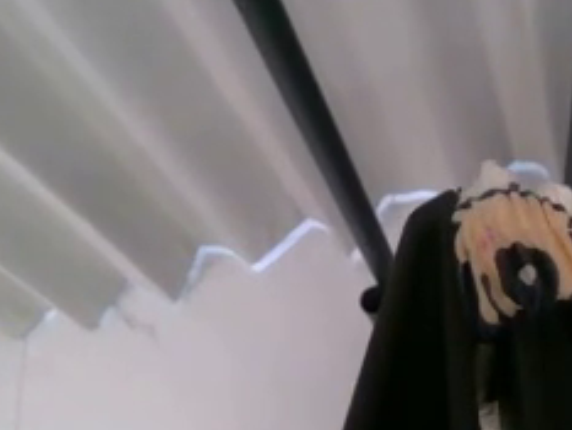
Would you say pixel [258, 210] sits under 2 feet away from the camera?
nope
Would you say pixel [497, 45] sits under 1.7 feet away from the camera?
nope
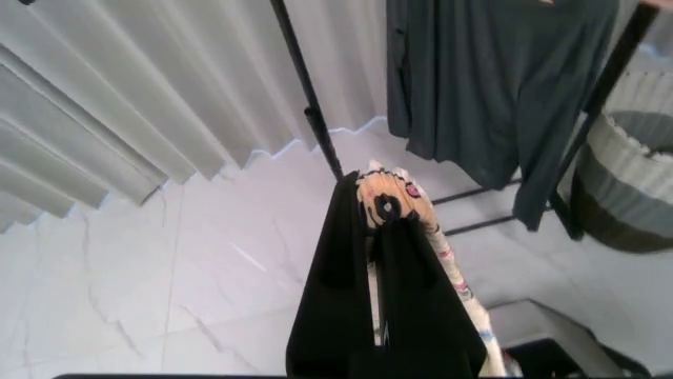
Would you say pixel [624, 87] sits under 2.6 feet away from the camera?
nope
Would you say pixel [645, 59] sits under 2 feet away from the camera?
nope
